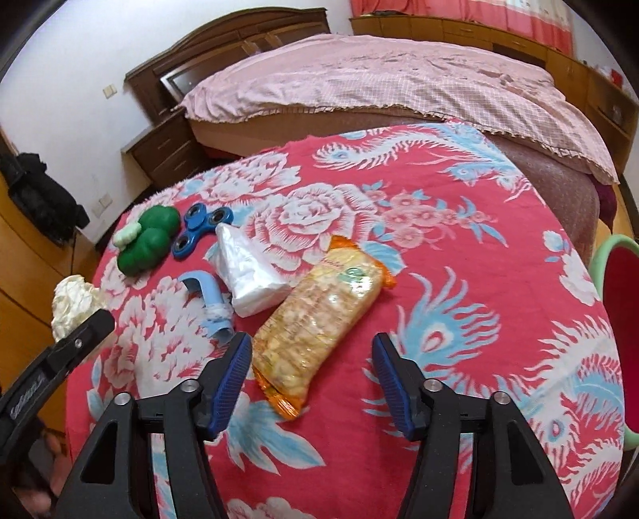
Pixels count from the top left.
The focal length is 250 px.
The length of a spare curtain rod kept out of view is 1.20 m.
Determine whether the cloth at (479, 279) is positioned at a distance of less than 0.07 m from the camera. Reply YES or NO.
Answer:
NO
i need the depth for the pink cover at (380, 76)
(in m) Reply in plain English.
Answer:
0.533 m or so.
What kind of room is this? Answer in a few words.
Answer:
A bedroom
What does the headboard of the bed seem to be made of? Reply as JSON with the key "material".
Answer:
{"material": "wood"}
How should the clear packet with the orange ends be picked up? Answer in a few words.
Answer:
Gently, without crushing the contents
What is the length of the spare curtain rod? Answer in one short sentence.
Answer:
The spare curtain rod is 1.20 m long.
